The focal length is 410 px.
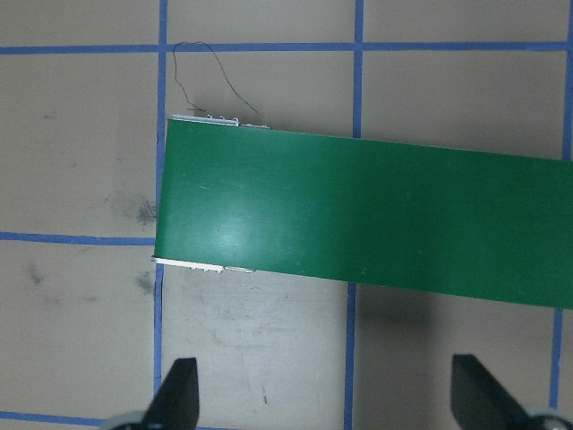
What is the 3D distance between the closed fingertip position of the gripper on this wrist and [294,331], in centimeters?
36.2

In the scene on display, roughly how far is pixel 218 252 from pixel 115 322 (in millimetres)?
196

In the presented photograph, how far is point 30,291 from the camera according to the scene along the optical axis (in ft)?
1.769

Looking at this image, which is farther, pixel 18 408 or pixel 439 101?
pixel 18 408

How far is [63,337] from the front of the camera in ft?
1.763

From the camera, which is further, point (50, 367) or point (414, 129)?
point (50, 367)

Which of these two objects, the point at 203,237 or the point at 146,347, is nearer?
the point at 203,237

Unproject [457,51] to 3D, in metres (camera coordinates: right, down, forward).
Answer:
(0.197, -0.192, 0.488)

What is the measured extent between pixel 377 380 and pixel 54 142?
505 mm

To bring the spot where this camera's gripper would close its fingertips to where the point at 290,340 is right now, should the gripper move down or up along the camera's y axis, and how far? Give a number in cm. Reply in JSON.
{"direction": "down", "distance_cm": 9.8}

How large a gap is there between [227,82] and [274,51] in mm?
68

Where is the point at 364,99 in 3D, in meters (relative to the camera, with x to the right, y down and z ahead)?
(0.089, -0.138, 0.498)

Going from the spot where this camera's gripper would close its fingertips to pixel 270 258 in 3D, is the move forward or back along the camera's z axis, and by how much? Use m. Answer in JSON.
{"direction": "forward", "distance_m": 0.282}

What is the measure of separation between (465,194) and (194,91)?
33.9cm

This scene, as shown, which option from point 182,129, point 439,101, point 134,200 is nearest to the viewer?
point 182,129

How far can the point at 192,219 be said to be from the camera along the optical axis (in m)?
0.449

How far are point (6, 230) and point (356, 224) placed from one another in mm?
453

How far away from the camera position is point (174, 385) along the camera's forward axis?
0.125 m

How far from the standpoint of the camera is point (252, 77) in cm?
50.9

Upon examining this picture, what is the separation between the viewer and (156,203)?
0.522m

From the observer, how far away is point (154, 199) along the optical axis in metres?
0.522

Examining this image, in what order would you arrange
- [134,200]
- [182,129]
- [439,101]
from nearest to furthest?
[182,129]
[439,101]
[134,200]

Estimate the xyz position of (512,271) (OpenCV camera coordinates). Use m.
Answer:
(0.229, 0.059, 0.426)

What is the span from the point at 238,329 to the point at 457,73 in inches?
16.05

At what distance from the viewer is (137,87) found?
52.0 centimetres

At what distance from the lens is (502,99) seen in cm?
48.5

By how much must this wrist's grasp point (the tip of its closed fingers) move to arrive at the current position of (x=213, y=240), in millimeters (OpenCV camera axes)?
(-95, -30, 287)
